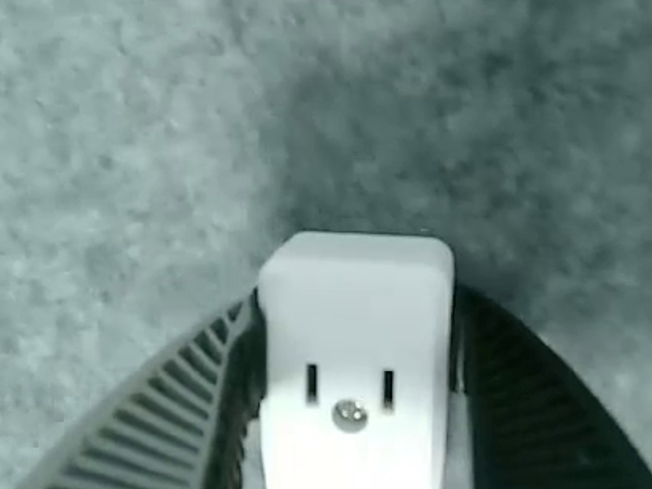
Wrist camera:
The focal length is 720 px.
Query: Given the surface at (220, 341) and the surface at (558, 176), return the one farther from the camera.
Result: surface at (558, 176)
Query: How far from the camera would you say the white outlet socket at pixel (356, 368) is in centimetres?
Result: 12.2
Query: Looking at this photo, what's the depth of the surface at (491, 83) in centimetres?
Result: 13.4
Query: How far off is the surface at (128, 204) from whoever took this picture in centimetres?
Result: 15.9
